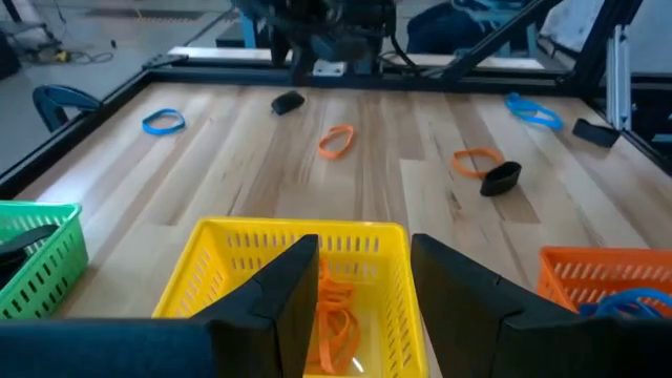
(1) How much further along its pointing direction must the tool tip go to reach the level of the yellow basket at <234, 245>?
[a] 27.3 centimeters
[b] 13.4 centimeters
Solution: b
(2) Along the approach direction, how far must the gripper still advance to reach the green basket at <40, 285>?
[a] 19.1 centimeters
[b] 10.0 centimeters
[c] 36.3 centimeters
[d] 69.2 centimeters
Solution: b
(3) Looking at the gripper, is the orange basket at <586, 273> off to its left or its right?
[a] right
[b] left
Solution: a
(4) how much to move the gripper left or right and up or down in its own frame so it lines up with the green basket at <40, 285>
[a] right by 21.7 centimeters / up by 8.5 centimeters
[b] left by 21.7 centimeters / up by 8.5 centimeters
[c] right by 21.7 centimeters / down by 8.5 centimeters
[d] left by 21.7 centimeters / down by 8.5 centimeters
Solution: d
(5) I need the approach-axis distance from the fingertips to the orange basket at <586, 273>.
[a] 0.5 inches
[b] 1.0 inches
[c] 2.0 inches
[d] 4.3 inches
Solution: d
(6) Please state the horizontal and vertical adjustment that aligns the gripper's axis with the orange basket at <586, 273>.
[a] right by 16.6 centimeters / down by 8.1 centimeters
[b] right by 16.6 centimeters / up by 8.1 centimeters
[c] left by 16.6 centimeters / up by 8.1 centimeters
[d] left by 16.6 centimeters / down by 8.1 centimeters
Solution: a
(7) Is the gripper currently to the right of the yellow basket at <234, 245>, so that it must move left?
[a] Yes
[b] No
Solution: a
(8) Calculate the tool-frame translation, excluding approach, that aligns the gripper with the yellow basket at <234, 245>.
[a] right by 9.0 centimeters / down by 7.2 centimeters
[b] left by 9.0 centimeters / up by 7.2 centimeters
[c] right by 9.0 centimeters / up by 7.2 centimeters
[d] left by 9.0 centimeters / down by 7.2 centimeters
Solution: d
